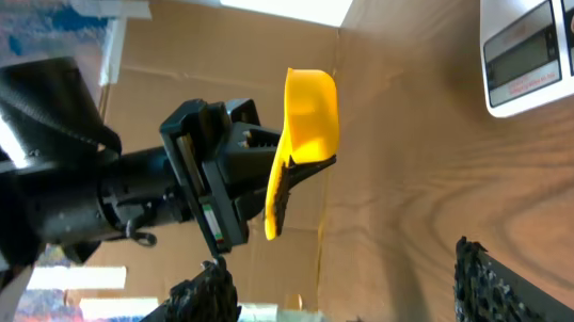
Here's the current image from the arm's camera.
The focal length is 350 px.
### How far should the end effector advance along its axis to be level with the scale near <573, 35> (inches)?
5.7 inches

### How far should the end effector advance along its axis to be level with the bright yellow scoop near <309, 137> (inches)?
5.1 inches

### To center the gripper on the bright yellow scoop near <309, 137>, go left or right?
left

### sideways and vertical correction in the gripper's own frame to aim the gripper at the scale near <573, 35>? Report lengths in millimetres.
142 millimetres right and 54 millimetres up

